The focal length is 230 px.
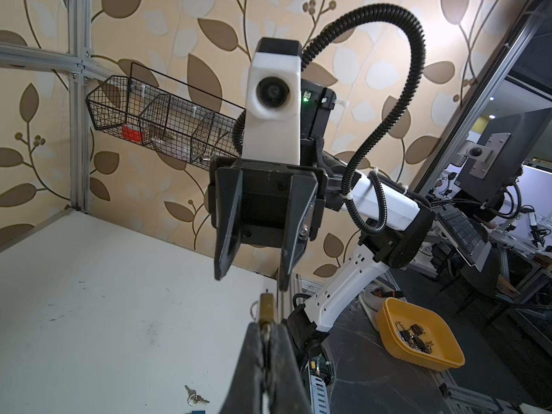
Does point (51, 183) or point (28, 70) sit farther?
point (51, 183)

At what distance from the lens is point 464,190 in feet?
2.32

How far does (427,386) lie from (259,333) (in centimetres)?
84.9

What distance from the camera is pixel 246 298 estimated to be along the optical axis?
69.3 centimetres

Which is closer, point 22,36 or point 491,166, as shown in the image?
point 22,36

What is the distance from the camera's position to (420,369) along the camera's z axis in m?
0.71

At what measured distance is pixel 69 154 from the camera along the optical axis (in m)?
0.68

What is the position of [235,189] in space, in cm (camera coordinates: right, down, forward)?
(-2.9, -1.2, 16.3)

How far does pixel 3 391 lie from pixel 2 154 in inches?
18.02

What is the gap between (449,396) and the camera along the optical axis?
2.177ft

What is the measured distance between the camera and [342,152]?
697mm

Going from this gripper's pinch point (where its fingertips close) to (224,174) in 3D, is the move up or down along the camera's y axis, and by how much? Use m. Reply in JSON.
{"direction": "up", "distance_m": 0.073}

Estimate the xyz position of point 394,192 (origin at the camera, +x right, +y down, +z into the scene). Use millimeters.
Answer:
(202, -23, 403)

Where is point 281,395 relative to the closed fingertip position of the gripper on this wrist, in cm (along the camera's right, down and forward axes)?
(0.5, -0.4, -3.3)

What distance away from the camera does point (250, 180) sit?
0.19 m

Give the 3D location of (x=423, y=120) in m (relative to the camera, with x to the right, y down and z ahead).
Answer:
(0.408, -0.227, 0.657)

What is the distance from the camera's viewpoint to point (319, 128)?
265mm

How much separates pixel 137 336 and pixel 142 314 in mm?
53

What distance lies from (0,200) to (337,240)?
93.7 cm

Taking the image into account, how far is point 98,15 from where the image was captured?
580 mm

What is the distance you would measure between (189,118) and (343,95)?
43.4cm

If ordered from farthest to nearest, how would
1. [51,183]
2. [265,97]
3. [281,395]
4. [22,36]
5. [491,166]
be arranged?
[51,183] → [491,166] → [22,36] → [265,97] → [281,395]

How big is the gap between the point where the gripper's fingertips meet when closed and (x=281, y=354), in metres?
0.02

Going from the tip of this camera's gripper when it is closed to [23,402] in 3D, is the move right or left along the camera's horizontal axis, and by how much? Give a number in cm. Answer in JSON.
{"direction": "left", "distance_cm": 40.0}

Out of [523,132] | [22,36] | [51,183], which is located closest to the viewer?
[22,36]

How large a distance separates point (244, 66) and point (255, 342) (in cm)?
67.3

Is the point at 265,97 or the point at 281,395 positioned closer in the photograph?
the point at 281,395
